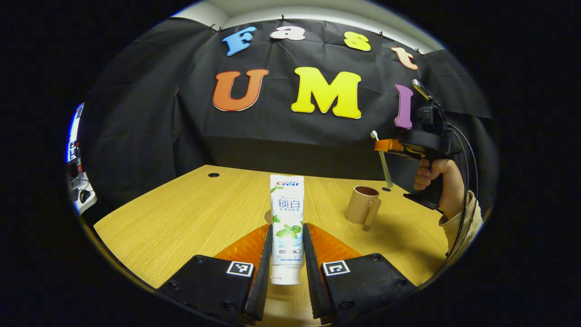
**Question:** From the desktop near (181, 218), how far is the toothpaste near (286, 222)?
**Answer:** Close to 11.4 in.

**Question:** The toothpaste near (286, 222) or the desktop near (181, 218): which one is nearer the camera?
**Answer:** The toothpaste is nearer the lens.

**Question:** Can you see whether the spot at (362, 99) or the spot at (376, 249) is farther from the camera?
**Answer:** The spot at (362, 99) lies farther out.

**Question:** Q: distance between the spot at (362, 99) and the spot at (376, 249)?
**Answer:** 28.1 in or so.

**Question:** I'm wondering how far the spot at (305, 112) is from the spot at (371, 221).
**Answer:** Just about 21.8 in.

